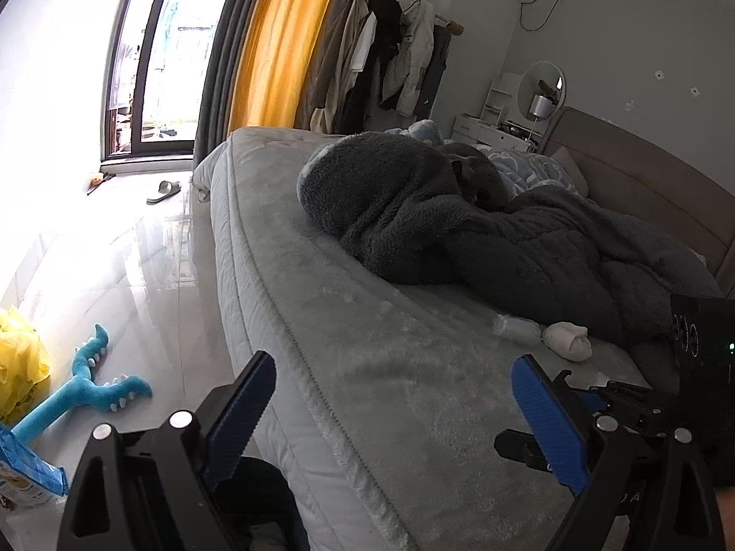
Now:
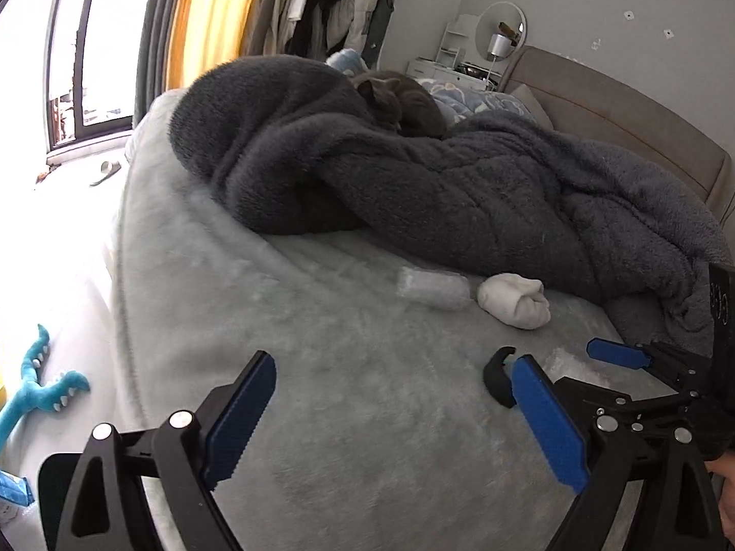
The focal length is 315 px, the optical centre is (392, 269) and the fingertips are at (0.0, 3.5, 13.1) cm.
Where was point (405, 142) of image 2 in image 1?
[494, 219]
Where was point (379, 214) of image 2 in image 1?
[479, 275]
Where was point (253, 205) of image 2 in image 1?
[392, 260]
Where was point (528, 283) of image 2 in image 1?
[578, 328]
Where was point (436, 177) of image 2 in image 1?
[516, 248]
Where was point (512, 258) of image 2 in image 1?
[566, 310]
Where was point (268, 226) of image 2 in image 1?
[397, 276]
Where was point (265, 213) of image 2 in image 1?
[399, 267]
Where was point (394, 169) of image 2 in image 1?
[494, 244]
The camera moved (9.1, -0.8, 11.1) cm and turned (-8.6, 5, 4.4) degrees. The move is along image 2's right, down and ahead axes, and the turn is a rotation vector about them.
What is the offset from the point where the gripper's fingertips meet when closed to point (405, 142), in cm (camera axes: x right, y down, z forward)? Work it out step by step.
Match in image 1: (494, 219)
Lens distortion: too large to triangulate
Depth ≈ 32.3 cm
Right of the camera ≈ 1.4 cm
Down from the camera ≈ -13.9 cm
Offset = (right, down, depth) - fingertips = (1.4, -13.9, 32.3) - (0.0, 3.5, 13.1) = (1.4, -17.4, 19.2) cm
Would the fingertips close on that exact spot? no
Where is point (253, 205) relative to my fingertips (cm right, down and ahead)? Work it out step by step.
Match in image 1: (392, 260)
Lens distortion: too large to triangulate
Depth ≈ 26.3 cm
Right of the camera ≈ -12.6 cm
Down from the camera ≈ -5.9 cm
Offset = (right, down, depth) - fingertips = (-12.6, -5.9, 26.3) - (0.0, 3.5, 13.1) = (-12.6, -9.4, 13.2) cm
Would the fingertips close on that exact spot? no
